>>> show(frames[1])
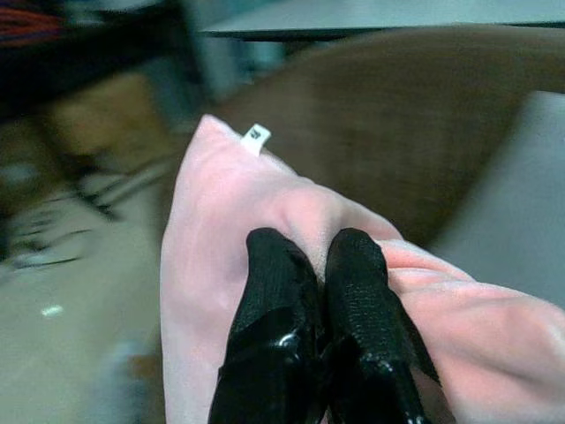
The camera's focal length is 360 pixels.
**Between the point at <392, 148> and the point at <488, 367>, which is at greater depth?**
the point at <392, 148>

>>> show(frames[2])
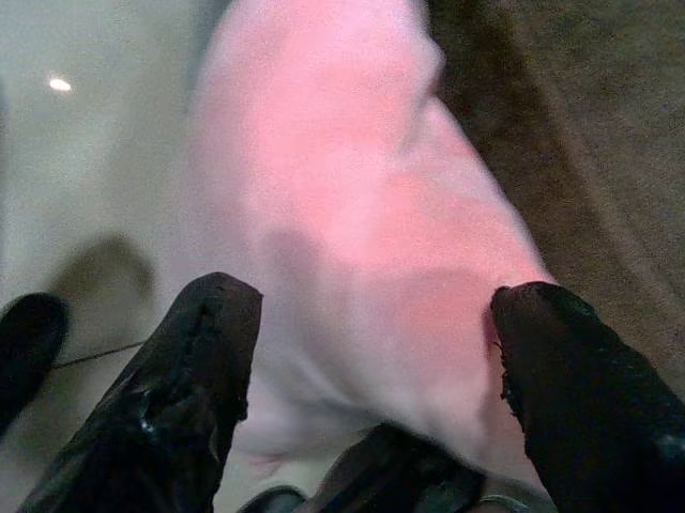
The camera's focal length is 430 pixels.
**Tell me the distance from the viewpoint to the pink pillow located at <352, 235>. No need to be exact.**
around 0.13 m

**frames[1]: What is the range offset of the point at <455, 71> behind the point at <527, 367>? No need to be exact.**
around 0.46 m

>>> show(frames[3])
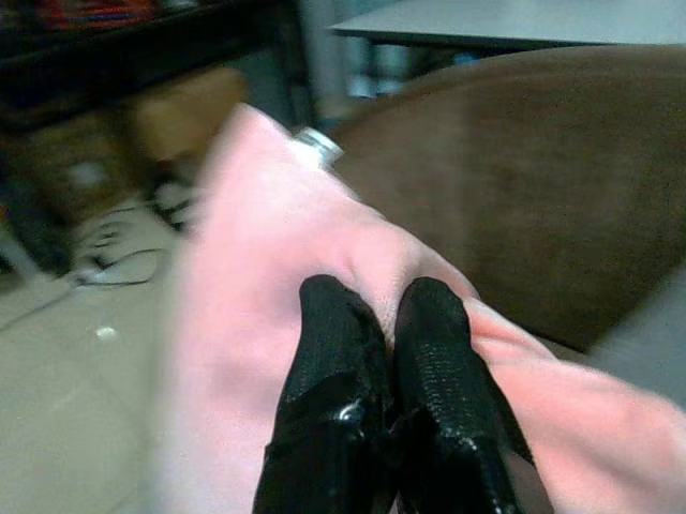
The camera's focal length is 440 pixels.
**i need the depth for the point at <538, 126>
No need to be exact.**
around 0.54 m

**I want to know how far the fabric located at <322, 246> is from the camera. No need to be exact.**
around 0.11 m

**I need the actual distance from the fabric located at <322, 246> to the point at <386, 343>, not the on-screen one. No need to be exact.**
around 0.04 m

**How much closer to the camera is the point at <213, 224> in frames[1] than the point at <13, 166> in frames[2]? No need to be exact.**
0.35 m

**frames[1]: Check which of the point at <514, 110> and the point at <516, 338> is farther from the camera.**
the point at <514, 110>

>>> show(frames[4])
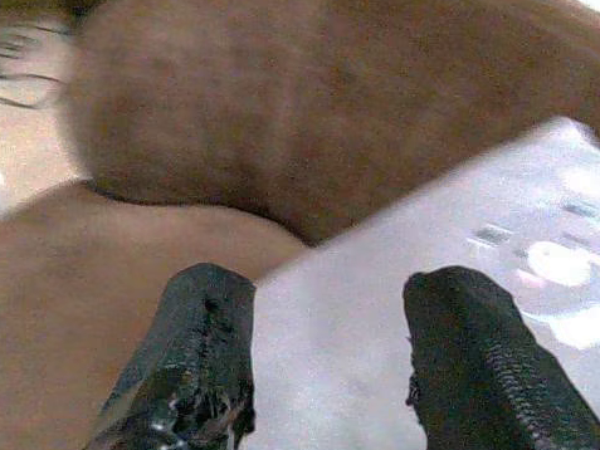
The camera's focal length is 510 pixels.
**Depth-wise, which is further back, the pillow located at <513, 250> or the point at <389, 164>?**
the point at <389, 164>

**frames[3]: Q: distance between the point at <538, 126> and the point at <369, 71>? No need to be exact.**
around 0.50 m

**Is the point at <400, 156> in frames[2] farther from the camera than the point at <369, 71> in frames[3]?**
no

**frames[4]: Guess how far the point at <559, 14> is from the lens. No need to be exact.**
around 0.53 m

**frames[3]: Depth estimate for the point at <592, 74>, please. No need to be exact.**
around 0.53 m

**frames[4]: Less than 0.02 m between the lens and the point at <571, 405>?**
no

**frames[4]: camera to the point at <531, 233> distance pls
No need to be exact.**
around 0.32 m

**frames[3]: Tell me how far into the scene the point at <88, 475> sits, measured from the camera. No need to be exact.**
around 0.93 m

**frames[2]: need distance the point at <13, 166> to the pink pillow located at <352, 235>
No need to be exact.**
around 0.53 m

